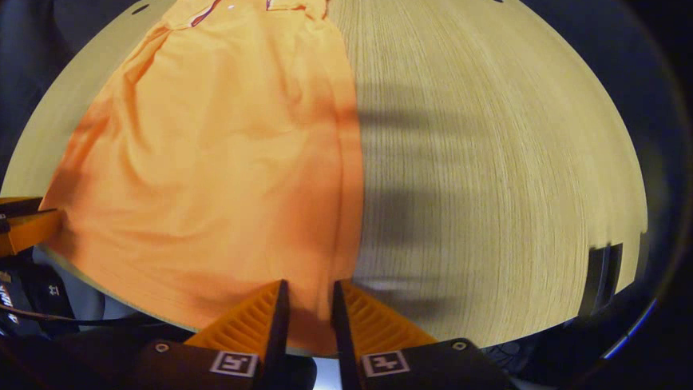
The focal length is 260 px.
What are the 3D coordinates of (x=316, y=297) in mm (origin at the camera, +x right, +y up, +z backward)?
(-15, -68, -137)

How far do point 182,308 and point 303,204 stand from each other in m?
0.114

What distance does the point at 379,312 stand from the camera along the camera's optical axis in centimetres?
11.0

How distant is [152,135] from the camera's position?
162mm

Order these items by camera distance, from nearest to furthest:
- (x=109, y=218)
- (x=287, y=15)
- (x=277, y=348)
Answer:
(x=277, y=348) < (x=109, y=218) < (x=287, y=15)

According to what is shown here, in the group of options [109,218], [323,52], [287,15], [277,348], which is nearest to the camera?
[277,348]

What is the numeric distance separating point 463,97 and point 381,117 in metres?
0.081

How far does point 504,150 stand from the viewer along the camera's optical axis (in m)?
0.171

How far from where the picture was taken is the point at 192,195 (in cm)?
15.0

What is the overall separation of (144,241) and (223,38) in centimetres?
24.3

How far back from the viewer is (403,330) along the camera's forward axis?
0.314 ft

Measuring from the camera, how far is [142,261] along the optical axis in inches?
5.21

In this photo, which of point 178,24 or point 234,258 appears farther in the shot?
point 178,24

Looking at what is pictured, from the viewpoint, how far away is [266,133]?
0.552ft

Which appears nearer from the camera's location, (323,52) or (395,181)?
(395,181)

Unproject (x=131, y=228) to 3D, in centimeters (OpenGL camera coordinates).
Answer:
(-15.4, -3.2, -13.7)

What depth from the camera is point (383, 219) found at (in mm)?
154

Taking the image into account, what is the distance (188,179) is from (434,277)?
0.178 m

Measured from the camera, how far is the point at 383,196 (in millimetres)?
159

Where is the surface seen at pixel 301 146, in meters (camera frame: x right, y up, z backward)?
(-0.029, 0.036, -0.163)

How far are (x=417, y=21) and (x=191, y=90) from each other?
0.273m

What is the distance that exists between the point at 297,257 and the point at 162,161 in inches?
5.17
